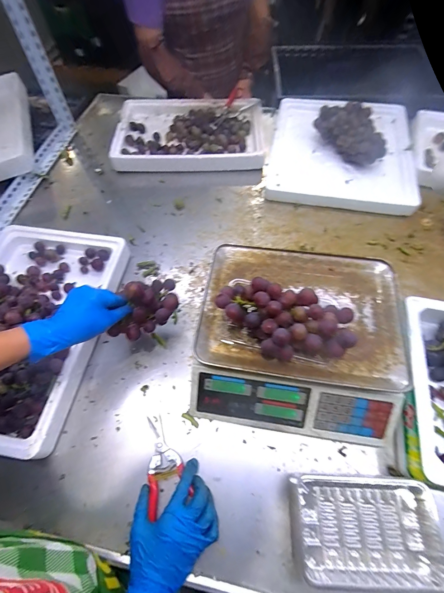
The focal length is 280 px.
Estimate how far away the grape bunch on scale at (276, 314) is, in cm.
42.8
